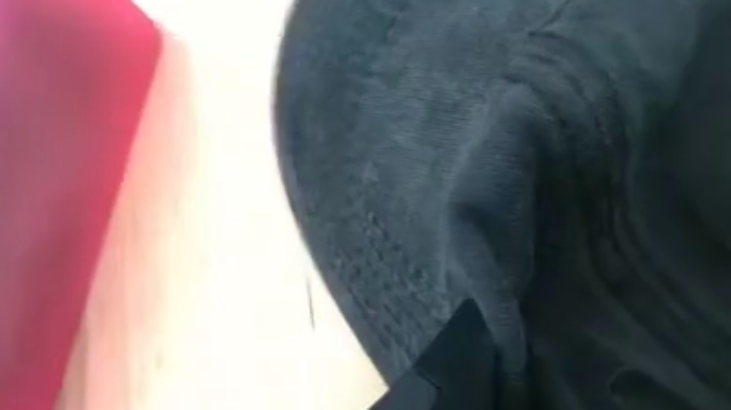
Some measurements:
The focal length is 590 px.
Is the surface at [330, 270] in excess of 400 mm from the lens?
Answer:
no
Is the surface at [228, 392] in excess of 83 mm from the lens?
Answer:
yes
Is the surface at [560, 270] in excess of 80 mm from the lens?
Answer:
yes
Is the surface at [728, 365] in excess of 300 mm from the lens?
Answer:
no
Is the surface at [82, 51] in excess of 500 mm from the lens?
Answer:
no
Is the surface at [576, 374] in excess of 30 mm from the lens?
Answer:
yes
